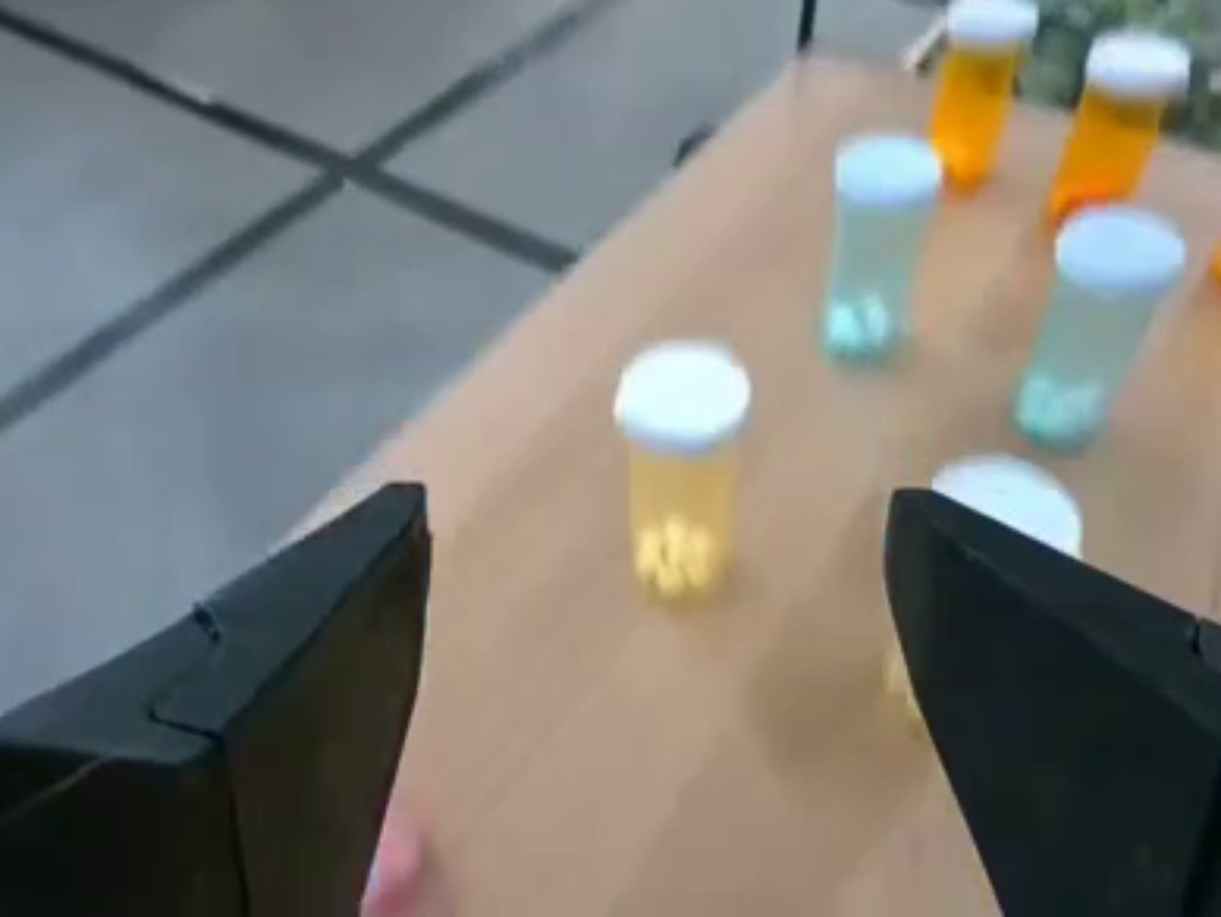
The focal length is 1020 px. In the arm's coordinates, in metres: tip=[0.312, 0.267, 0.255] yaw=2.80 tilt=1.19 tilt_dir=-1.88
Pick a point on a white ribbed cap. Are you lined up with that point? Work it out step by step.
White ribbed cap: at (682, 394)
Spot straight below the gripper: below the image
Offset right in the image ≈ 0.004 m
Offset up in the image ≈ 0.080 m
Image right, in the arm's axes = (cos(yaw), sin(yaw)) = (cos(2.80), sin(2.80)) = (-0.942, 0.335)
Image up, in the arm's axes = (-sin(yaw), cos(yaw)) = (-0.335, -0.942)
Move = offset right · image right + offset up · image up = 0.004 · (-0.942, 0.335) + 0.080 · (-0.335, -0.942) = (-0.031, -0.074) m
Target = tip + move = (0.312, 0.267) + (-0.031, -0.074) = (0.281, 0.193) m
Length of the move = √((-0.031)² + (-0.074)²) = 0.080 m
Lined up (within 0.02 m)? 0.080 ≥ 0.02, so no
